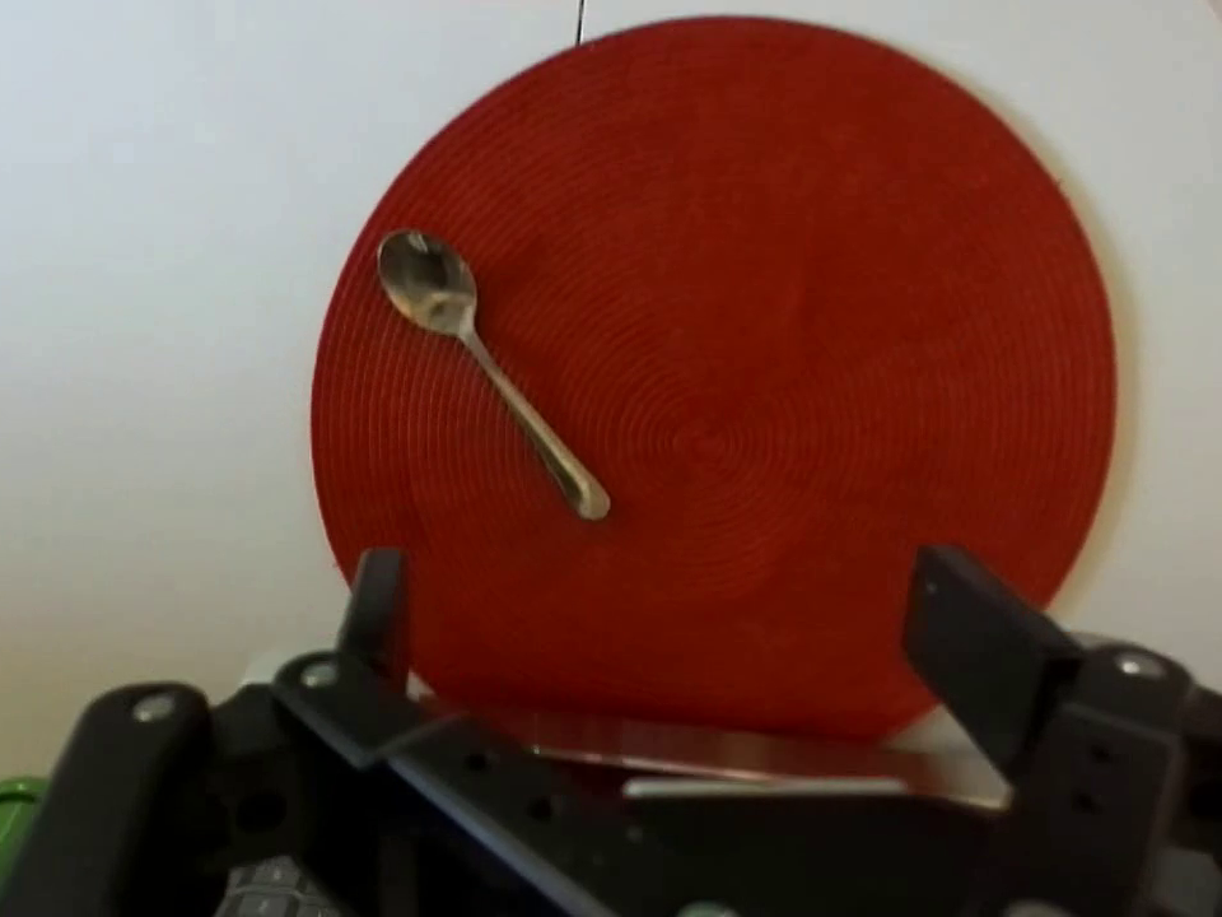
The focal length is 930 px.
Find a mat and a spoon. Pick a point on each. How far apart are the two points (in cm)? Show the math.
Mat: pixel (716, 383), depth ≈ 43.4 cm
Spoon: pixel (500, 383), depth ≈ 43.6 cm
Gap in the image plane ≈ 10.0 cm
Depth gap = 43.6 - 43.4 = 0.2 cm
Distance = √(gap in the image plane² + depth gap²) = √(10.0² + 0.2²) = 10.0 cm
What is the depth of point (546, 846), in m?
0.080
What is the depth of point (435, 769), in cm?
9.0
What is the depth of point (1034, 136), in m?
0.400
